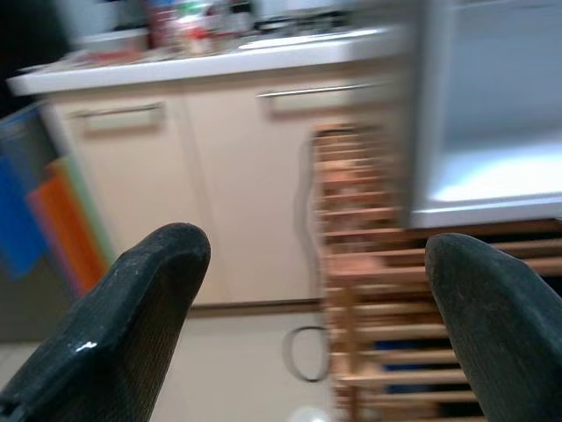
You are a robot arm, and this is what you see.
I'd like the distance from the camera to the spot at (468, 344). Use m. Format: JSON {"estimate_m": 0.081}
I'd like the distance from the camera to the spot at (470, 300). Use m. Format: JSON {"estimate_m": 0.081}
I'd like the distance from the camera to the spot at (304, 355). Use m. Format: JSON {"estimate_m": 0.994}
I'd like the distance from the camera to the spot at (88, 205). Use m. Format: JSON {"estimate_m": 0.913}
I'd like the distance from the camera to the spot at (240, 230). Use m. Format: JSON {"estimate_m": 0.942}
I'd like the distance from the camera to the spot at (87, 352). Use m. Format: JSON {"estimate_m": 0.056}
